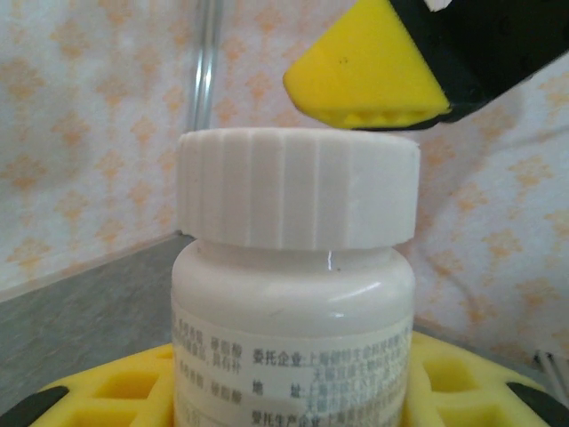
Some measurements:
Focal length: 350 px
The camera sees the ribbed white cap at a depth of 4.5 cm.
The width across the ribbed white cap works out to 1.6 cm.
The actual length of the ribbed white cap is close to 3.9 cm.
